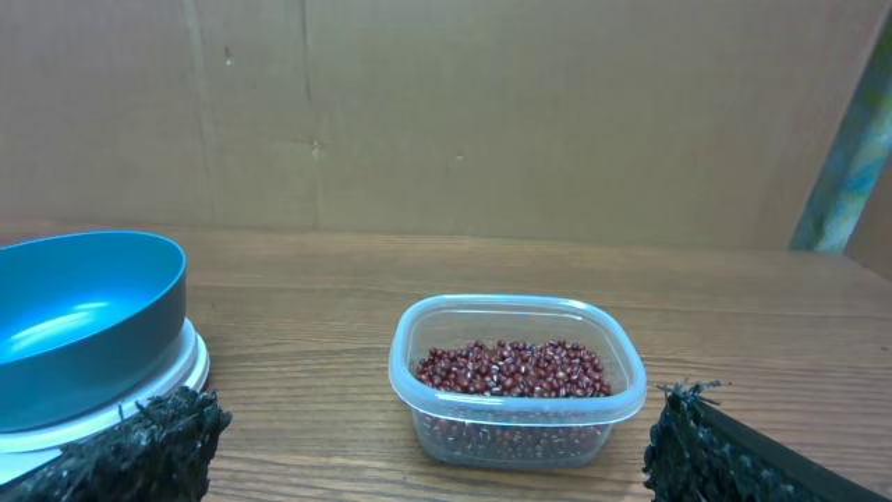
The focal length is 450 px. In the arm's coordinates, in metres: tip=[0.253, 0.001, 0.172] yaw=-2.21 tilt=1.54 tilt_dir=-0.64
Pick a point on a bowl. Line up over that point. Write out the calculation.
Bowl: pixel (94, 285)
Going straight down, the gripper lands: below the picture
Offset right in the picture ≈ -0.281 m
Offset up in the picture ≈ 0.242 m
Picture right, in the arm's axes = (cos(yaw), sin(yaw)) = (cos(-2.21), sin(-2.21)) = (-0.597, -0.803)
Picture up, in the arm's axes = (-sin(yaw), cos(yaw)) = (0.803, -0.597)
Move = offset right × picture right + offset up × picture up = -0.281 × (-0.597, -0.803) + 0.242 × (0.803, -0.597) = (0.362, 0.081) m
Target = tip + move = (0.253, 0.001) + (0.362, 0.081) = (0.615, 0.082) m
Length of the move = √(0.362² + 0.081²) = 0.371 m
Already lined up (within 0.02 m)? 0.371 ≥ 0.02, so no
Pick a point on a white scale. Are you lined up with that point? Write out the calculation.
White scale: pixel (29, 446)
Going straight down, the gripper lands: below the picture
Offset right in the picture ≈ -0.235 m
Offset up in the picture ≈ 0.111 m
Picture right, in the arm's axes = (cos(yaw), sin(yaw)) = (cos(-2.21), sin(-2.21)) = (-0.597, -0.803)
Picture up, in the arm's axes = (-sin(yaw), cos(yaw)) = (0.803, -0.597)
Move = offset right × picture right + offset up × picture up = -0.235 × (-0.597, -0.803) + 0.111 × (0.803, -0.597) = (0.229, 0.122) m
Target = tip + move = (0.253, 0.001) + (0.229, 0.122) = (0.482, 0.123) m
Length of the move = √(0.229² + 0.122²) = 0.259 m
Lined up (within 0.02 m)? 0.259 ≥ 0.02, so no
